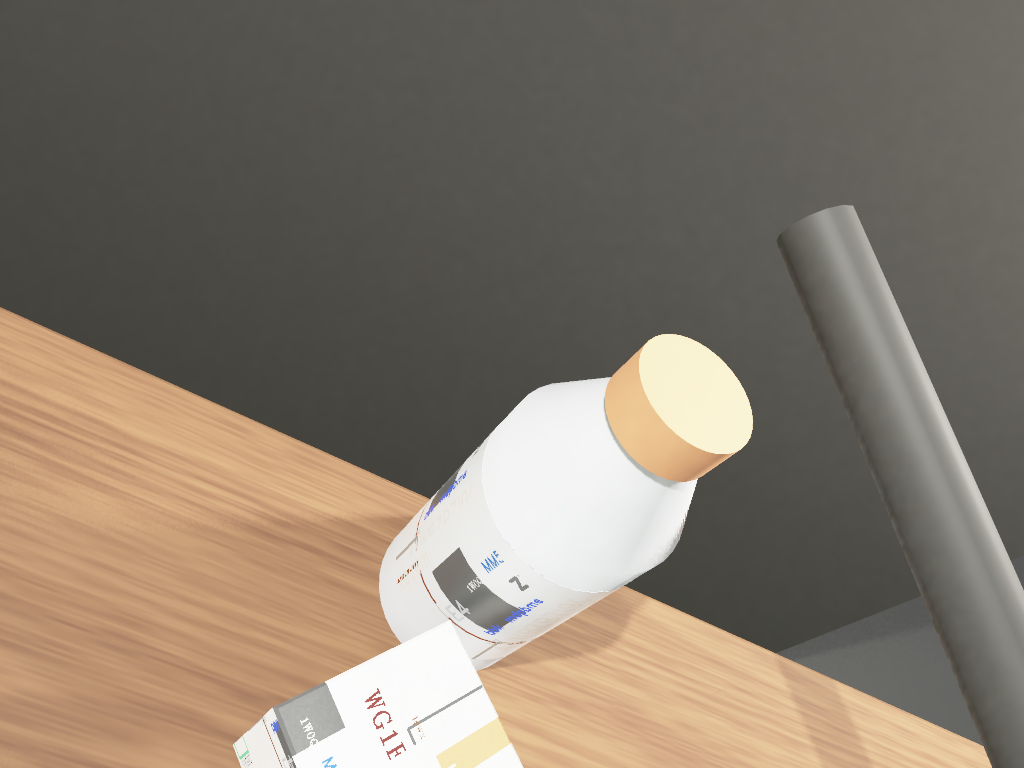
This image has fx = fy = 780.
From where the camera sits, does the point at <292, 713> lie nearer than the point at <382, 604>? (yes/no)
Yes.

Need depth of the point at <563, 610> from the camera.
Around 19.8 cm.

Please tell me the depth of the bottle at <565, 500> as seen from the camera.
Around 17.2 cm.

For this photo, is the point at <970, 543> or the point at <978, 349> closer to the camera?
The point at <970, 543>.

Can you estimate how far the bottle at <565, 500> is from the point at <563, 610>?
Around 4.1 cm.

